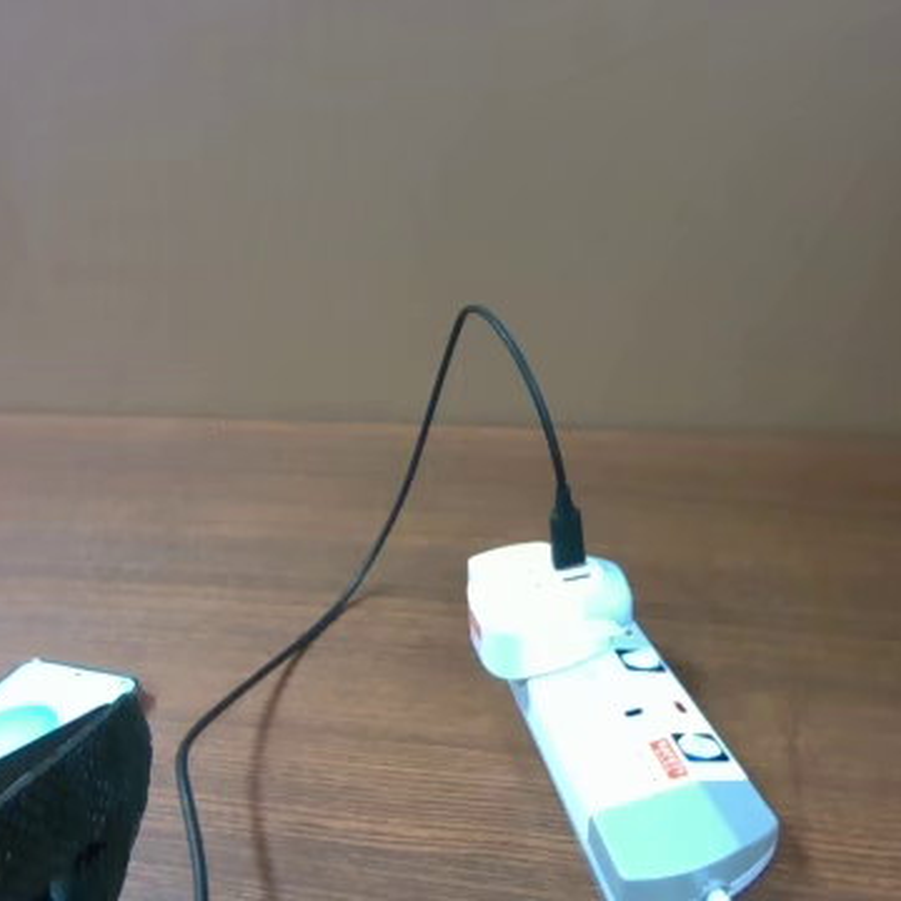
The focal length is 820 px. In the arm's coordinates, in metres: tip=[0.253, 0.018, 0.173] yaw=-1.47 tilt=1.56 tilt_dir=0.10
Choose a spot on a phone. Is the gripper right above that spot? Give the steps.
Phone: at (43, 697)
Where the gripper would land: below the picture
Offset right in the picture ≈ -0.227 m
Offset up in the picture ≈ 0.208 m
Picture right, in the arm's axes = (cos(yaw), sin(yaw)) = (cos(-1.47), sin(-1.47)) = (0.101, -0.995)
Picture up, in the arm's axes = (-sin(yaw), cos(yaw)) = (0.995, 0.101)
Move = offset right × picture right + offset up × picture up = -0.227 × (0.101, -0.995) + 0.208 × (0.995, 0.101) = (0.184, 0.247) m
New position = tip + move = (0.253, 0.018) + (0.184, 0.247) = (0.437, 0.265) m
Distance to move = √(0.184² + 0.247²) = 0.308 m
Lined up (within 0.02 m)? 0.308 ≥ 0.02, so no
